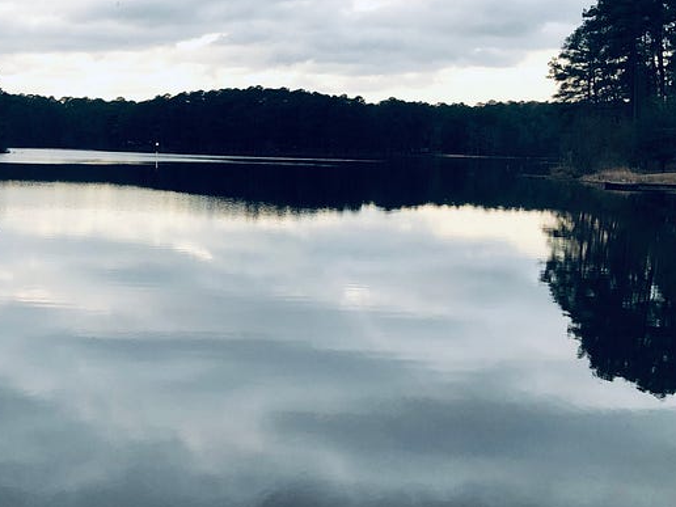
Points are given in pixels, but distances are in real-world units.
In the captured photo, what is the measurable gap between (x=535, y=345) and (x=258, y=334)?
6037mm

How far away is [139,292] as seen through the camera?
25.7 m

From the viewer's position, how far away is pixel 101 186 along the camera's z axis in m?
72.9

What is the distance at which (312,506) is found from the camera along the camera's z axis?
1116 centimetres

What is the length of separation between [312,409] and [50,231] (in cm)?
2731

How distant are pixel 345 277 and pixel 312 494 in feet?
61.8

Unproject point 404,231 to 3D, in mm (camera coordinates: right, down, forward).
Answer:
(3085, -1065, 45621)

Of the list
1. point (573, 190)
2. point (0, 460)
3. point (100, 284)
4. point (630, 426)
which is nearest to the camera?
point (0, 460)

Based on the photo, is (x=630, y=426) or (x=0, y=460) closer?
(x=0, y=460)

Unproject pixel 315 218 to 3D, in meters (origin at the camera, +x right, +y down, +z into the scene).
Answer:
(-1.29, -1.90, 50.87)

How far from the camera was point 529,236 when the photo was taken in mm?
44430

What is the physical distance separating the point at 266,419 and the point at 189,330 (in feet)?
22.5

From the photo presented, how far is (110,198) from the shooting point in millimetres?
59908

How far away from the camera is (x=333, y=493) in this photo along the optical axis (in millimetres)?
11623

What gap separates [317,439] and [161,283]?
14845mm

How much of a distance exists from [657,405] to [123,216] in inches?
1383

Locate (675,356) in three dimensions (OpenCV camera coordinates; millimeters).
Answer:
(6950, 2149, 20541)

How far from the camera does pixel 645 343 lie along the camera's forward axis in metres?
21.7

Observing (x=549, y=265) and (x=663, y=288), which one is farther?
(x=549, y=265)

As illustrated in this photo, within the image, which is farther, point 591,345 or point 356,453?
point 591,345

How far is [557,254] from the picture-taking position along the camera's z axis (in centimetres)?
3723

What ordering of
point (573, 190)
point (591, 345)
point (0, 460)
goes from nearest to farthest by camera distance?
point (0, 460), point (591, 345), point (573, 190)

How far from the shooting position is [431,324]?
2316cm
